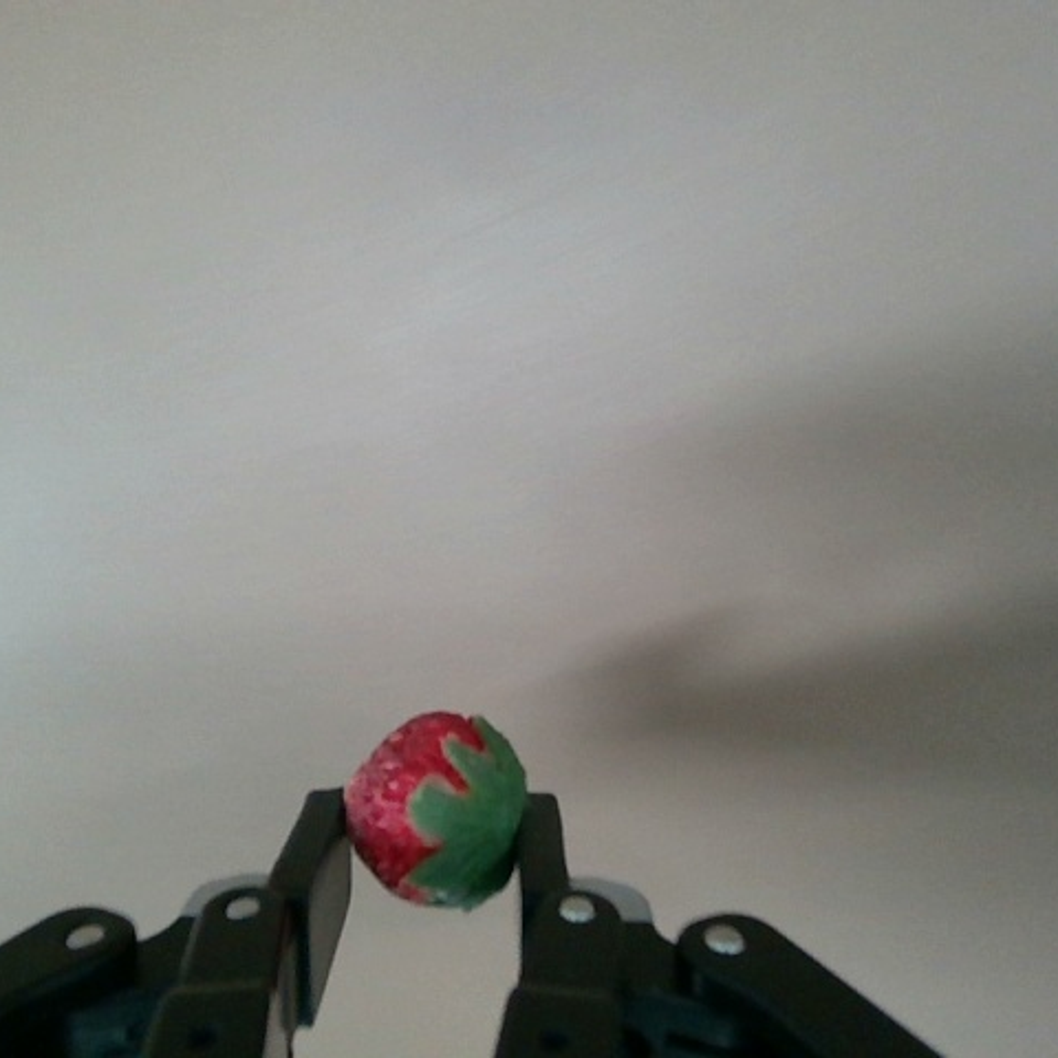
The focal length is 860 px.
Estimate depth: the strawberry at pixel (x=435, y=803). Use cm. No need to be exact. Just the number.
14
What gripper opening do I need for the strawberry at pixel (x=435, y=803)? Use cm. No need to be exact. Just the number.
3
